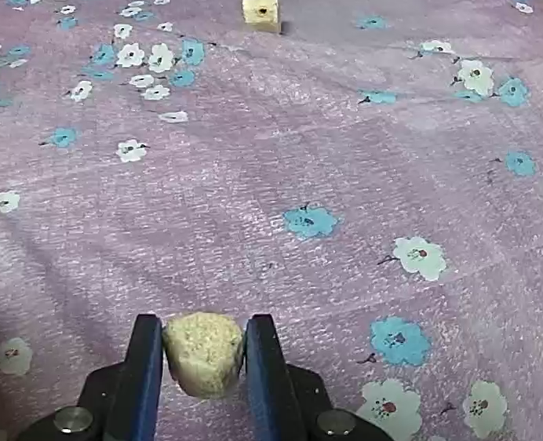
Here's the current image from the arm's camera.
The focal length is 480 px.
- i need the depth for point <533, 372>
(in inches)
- 6 inches
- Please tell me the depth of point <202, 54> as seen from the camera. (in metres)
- 0.31 metres
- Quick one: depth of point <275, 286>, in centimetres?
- 18 centimetres
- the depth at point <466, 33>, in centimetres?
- 33 centimetres
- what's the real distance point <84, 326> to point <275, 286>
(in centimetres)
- 7 centimetres
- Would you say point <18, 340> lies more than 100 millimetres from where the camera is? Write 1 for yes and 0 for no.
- 1
